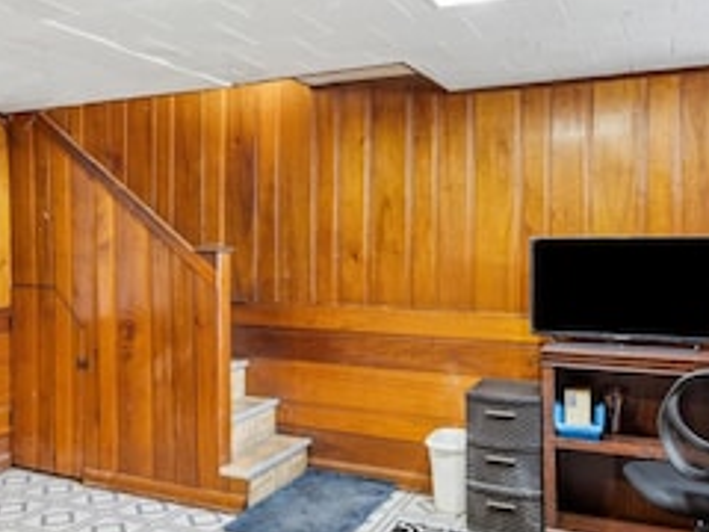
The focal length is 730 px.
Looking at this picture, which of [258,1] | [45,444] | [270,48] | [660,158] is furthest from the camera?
[45,444]

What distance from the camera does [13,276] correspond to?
4.83 meters

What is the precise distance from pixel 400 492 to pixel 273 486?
755 mm

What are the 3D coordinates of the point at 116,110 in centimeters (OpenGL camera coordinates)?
(-176, 114, -510)

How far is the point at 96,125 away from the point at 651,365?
395cm

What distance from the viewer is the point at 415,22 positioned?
9.80 feet

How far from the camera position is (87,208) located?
14.9ft

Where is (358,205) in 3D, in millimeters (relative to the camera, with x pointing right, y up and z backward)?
(-8, 397, -4569)

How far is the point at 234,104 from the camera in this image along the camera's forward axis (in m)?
4.78

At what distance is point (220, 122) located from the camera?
4831mm

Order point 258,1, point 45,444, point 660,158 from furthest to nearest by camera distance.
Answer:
point 45,444 > point 660,158 > point 258,1

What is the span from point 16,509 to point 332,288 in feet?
7.37

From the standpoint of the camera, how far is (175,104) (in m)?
4.92

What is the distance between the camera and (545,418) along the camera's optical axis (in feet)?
12.3

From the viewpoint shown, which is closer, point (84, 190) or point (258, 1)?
point (258, 1)

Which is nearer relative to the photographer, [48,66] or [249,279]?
[48,66]

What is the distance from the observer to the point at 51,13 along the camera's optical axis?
2.73m

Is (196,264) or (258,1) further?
(196,264)

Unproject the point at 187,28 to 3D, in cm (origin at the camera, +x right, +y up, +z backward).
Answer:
(-73, 102, -301)

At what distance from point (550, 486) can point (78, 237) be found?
3.12 m

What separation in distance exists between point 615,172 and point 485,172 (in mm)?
691

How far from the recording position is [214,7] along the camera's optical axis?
275 cm

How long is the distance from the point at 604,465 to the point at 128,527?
8.29 feet
